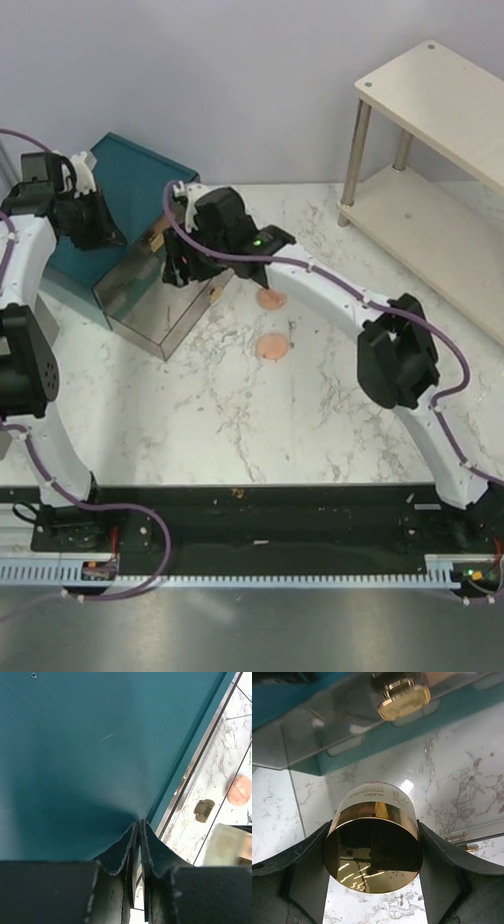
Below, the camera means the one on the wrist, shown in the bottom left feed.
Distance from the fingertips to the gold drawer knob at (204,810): 19.5 cm.
